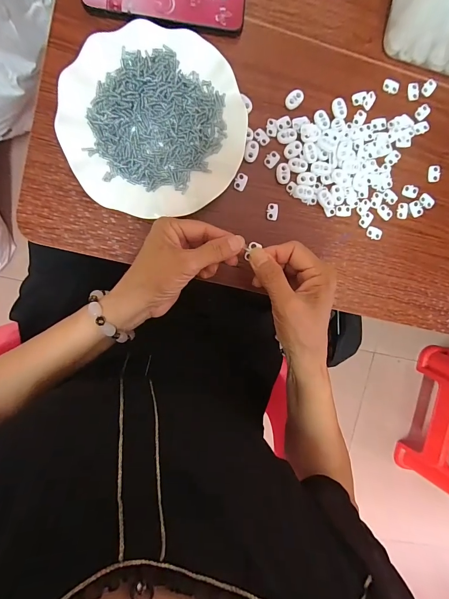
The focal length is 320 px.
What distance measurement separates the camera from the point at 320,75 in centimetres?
35.9

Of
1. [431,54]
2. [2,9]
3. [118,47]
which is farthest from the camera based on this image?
[2,9]

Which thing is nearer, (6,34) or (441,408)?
(6,34)

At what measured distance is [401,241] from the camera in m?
0.385

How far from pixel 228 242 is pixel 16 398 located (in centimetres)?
24.0

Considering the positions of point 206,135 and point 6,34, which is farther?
point 6,34

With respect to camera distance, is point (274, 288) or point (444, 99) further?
point (444, 99)

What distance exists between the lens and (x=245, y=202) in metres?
0.359

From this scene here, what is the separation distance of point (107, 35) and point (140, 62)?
0.040m

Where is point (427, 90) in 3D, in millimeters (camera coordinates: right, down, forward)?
(238, -245, 370)

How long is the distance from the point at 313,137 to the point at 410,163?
126mm

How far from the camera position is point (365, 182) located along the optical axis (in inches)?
14.54

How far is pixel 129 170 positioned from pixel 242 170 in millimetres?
124

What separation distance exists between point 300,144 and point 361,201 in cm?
9.8

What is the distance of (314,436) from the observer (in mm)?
342

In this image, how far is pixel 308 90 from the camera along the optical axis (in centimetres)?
35.7

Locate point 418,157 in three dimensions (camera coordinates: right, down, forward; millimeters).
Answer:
(233, -170, 377)

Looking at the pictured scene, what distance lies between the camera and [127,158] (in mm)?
334

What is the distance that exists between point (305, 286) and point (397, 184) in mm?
199

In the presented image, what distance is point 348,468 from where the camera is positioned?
37.7 centimetres

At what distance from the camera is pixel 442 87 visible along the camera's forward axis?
0.373 metres

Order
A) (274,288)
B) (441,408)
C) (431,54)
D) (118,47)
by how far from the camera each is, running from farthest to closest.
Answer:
(441,408) → (431,54) → (118,47) → (274,288)

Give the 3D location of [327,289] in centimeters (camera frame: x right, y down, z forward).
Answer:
(9.4, -1.0, 28.8)
